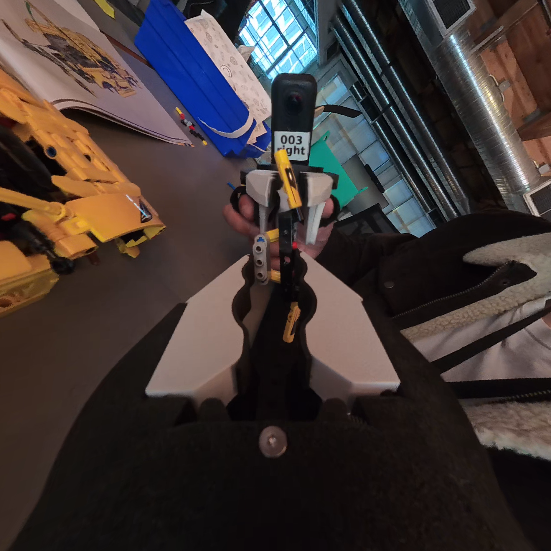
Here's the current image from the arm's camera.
- Which has the larger depth value, the open instruction booklet at pixel (87, 70) or point (25, 332)?
- The more distant is the open instruction booklet at pixel (87, 70).
- What's the length of the vector from the big yellow car model at pixel (65, 189) to the open instruction booklet at pixel (87, 70) in centimeters?
- Approximately 26.8 cm.
- camera to the grey beam at pixel (260, 260) distance pls
I need it in centimeters.
- It's 14.0 cm away.
- How far away does the slim black-and-yellow sub-assembly at pixel (287, 254) sit from the point where this was shot in centimeters?
- Looks like 13.8 cm.
- Ranking point (161, 382) and the big yellow car model at pixel (65, 189) by distance from the camera, which comes out farther?
- Looks like the big yellow car model at pixel (65, 189).
- Where along the depth axis is point (313, 171), counting from the camera in centimeters?
- Point (313, 171) sits about 24.0 cm away.
- At what distance from the camera does point (45, 306) appear in centimeters?
- Its depth is about 12.6 cm.
- What depth does the camera see point (40, 490) at in centimeters?
- About 9.2 cm.
